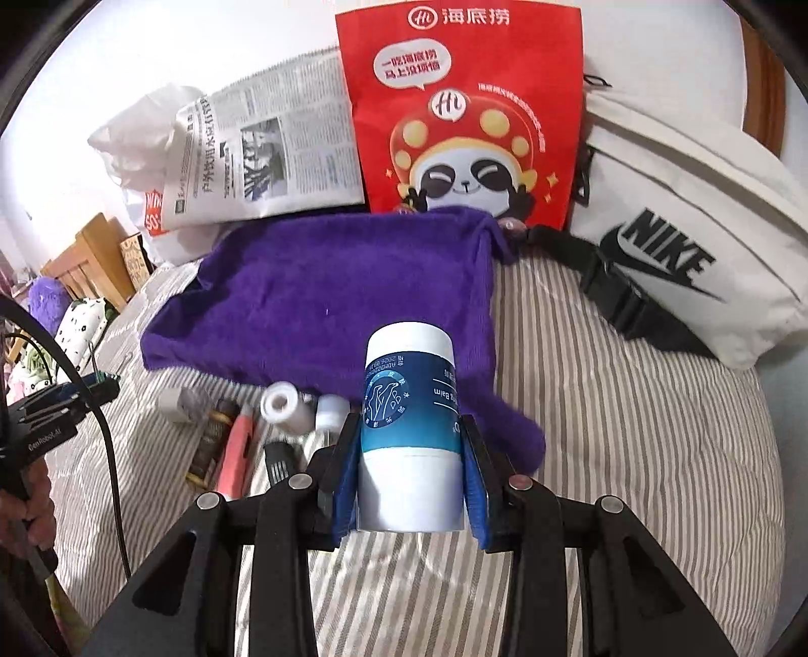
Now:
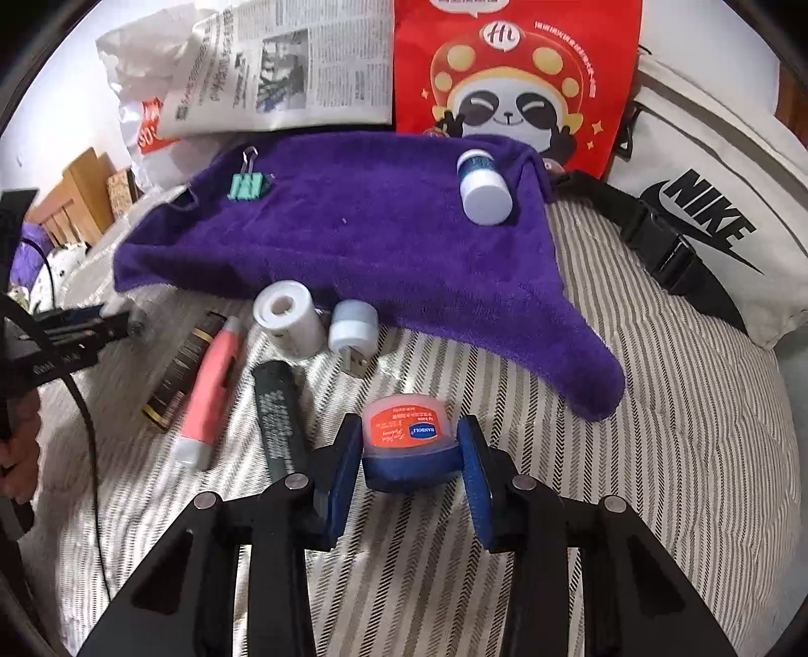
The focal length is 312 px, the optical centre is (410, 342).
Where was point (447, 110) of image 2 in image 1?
[410, 187]
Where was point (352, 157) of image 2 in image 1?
[333, 240]
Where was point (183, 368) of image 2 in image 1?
[210, 443]
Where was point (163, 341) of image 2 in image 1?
[194, 420]
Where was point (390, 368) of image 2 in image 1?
hidden
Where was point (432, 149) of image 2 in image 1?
[402, 225]
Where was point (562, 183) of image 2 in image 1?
[525, 241]
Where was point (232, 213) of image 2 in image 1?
[237, 300]
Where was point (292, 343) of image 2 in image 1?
[289, 428]
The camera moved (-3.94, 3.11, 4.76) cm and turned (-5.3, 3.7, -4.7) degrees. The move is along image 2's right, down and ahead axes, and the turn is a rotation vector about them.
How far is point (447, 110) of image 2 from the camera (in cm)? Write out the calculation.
Match in image 1: (410, 187)
Lens distortion: too large to triangulate
Depth by eye ≈ 23.9 cm
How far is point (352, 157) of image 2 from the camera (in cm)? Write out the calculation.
Match in image 1: (333, 240)
Lens distortion: too large to triangulate
Depth by eye ≈ 27.3 cm
